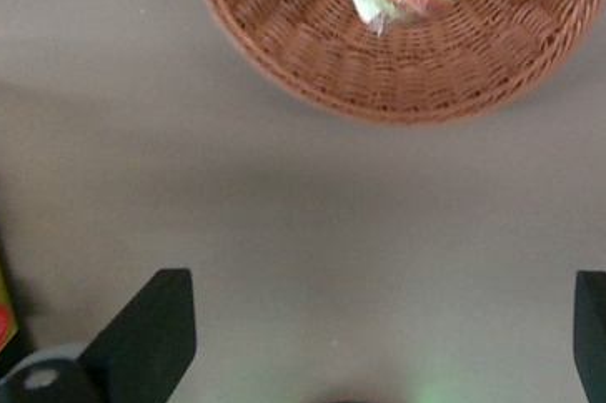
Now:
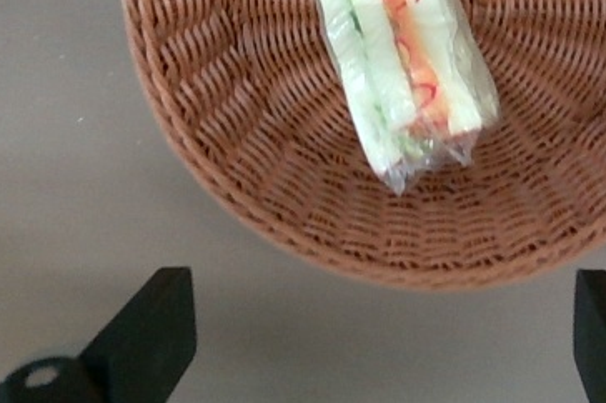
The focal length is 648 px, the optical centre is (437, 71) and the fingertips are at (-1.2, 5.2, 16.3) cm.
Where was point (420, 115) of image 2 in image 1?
out of view
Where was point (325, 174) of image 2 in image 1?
[327, 46]
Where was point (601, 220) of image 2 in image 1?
[525, 72]
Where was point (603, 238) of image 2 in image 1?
[527, 86]
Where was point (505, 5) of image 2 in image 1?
out of view
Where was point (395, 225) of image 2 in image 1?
[380, 82]
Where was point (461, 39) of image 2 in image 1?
out of view
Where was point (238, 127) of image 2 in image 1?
[264, 11]
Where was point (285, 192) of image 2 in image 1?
[299, 57]
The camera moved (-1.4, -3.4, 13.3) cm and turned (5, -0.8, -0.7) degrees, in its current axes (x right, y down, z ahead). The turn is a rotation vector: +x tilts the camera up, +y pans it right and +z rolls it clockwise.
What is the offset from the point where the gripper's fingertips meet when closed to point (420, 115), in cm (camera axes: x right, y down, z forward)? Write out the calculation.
In image 1: out of view, so can't triangulate
Estimated depth: about 24.1 cm
Right of the camera = (x - centre x) * depth / focal length = (420 - 437) * 24.1 / 648 = -0.6 cm
Down from the camera = (y - centre y) * depth / focal length = (115 - 71) * 24.1 / 648 = 1.6 cm
Offset = (right, down, depth) - fingertips = (-0.6, 1.6, 24.1) - (-1.2, 5.2, 16.3) = (0.6, -3.6, 7.8) cm
If I closed now, would that point be between the fingertips? no
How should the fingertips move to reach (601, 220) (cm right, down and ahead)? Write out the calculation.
In image 1: (525, 72)
Lens distortion: small
Without the rotation = (525, 72) rotated by (-5, 0.8, 0.7) degrees = (534, 130)
Parallax in y = 130 - 220 = -90 px
Pixels from centre = 130 - 71 = 59 px
Depth = (focal length * move down - pixels from centre * move ahead) / parallax = (648 * (-3.4) - 59 * 13.3) / (-90) = (-2203.2 - 784.7) / (-90) = -2987.9 / (-90) = 33.2 cm
Right of the camera = (x - centre x) * depth / focal length = (601 - 437) * 33.2 / 648 = 8.4 cm
Down from the camera = (y - centre y) * depth / focal length = (220 - 71) * 33.2 / 648 = 7.6 cm
Offset = (right, down, depth) - fingertips = (8.4, 7.6, 33.2) - (-1.2, 5.2, 16.3) = (9.6, 2.4, 16.9) cm
If I closed now, would that point be between the fingertips? no
